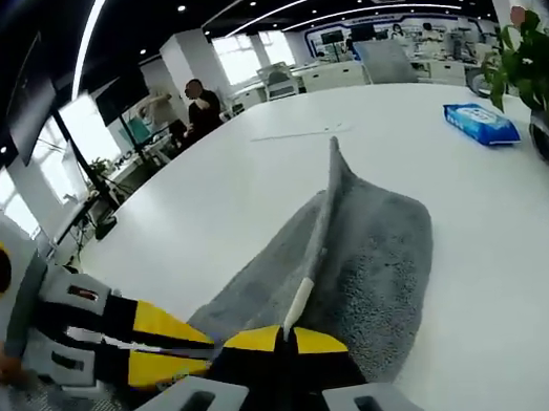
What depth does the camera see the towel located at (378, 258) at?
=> 6.2 inches
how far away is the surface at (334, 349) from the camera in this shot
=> 3.0 inches
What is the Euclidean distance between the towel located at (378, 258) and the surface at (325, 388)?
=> 4.8 inches
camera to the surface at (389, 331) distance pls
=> 4.4 inches
